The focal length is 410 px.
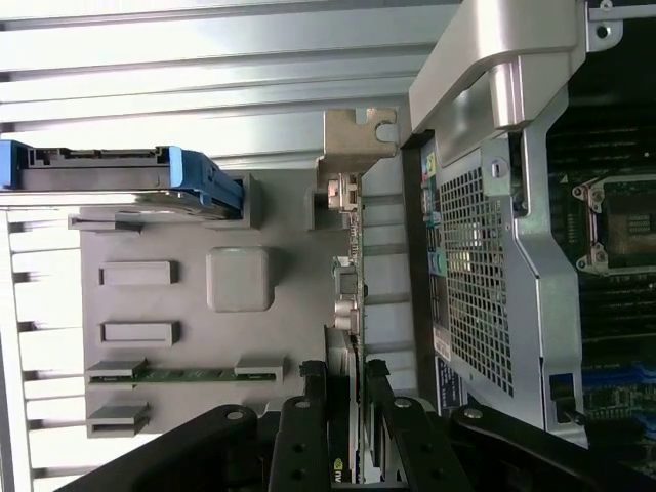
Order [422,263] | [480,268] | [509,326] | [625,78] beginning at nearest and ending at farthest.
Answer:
[509,326] → [480,268] → [625,78] → [422,263]

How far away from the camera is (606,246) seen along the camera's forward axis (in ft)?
1.012

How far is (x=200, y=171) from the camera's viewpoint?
0.566ft

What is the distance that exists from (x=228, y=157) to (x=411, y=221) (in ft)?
0.507

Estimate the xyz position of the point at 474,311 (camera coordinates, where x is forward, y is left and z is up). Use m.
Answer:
(0.227, -0.083, -0.034)

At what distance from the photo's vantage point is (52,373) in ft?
1.071

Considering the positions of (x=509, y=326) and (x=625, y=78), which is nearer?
(x=509, y=326)

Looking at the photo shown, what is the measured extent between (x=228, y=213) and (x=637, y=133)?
31.4cm

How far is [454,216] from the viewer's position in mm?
250

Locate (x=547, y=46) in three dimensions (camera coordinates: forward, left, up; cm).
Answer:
(15.7, -8.7, 8.0)

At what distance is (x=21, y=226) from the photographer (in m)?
0.323

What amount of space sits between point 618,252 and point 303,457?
0.326 m

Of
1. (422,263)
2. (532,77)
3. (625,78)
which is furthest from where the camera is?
(422,263)

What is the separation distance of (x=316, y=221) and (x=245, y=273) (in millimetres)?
121

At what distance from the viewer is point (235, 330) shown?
32.0cm

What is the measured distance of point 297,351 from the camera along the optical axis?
32.1 centimetres

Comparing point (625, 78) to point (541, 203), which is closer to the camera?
point (541, 203)

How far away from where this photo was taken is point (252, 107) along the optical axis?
0.324m

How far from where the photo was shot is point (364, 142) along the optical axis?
4.79 inches

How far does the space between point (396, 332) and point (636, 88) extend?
0.237m

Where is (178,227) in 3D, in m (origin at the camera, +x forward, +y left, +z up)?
(0.316, 0.116, 0.019)

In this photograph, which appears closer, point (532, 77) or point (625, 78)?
point (532, 77)

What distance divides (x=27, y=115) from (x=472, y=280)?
36.0 cm
